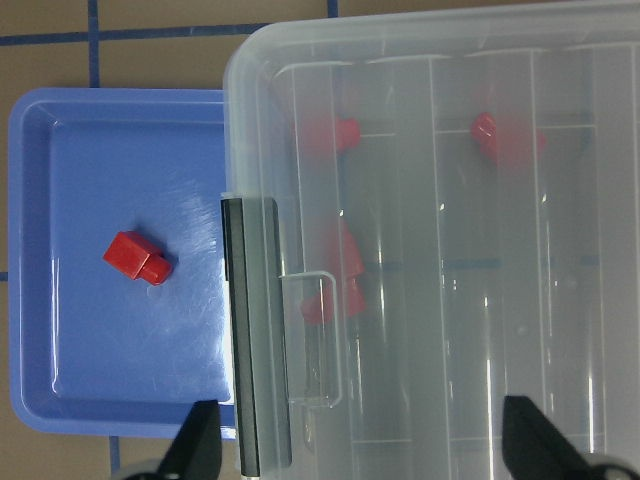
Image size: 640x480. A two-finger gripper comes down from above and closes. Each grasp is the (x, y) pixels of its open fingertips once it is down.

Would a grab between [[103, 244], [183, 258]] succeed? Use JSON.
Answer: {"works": true}

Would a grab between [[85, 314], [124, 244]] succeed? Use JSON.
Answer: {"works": false, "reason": "finger_hits_object"}

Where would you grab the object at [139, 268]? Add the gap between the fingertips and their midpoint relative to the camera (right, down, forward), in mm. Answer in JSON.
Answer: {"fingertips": [[128, 282], [159, 237]], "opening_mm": 55, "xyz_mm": [-177, 18, 460]}

